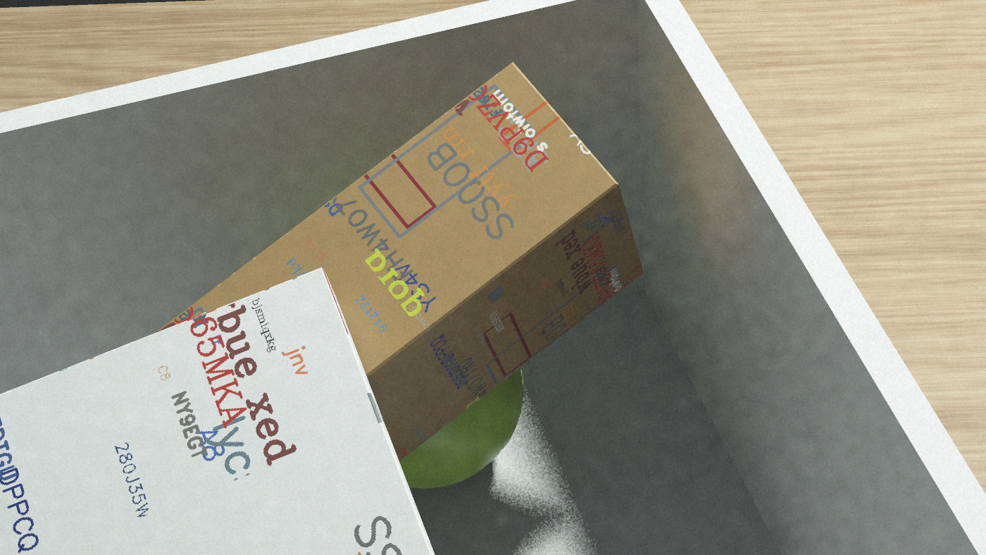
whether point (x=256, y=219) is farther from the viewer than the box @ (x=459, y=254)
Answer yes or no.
Yes.
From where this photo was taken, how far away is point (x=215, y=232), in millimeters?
943
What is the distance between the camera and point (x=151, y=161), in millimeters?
910
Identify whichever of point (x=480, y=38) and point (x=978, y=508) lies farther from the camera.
point (x=480, y=38)
